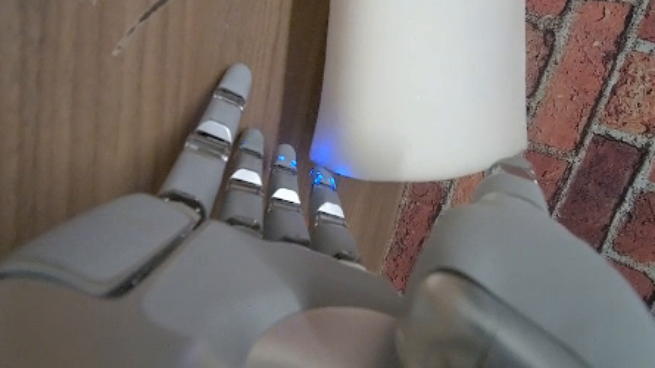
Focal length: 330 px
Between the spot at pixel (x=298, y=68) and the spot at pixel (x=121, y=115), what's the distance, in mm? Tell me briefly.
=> Just about 113 millimeters.
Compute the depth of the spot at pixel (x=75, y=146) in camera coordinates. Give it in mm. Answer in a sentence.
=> That's 125 millimeters.
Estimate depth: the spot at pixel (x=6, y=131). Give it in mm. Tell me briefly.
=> Estimated at 107 millimeters.
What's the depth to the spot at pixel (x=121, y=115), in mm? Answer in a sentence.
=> The spot at pixel (x=121, y=115) sits about 135 millimeters away.
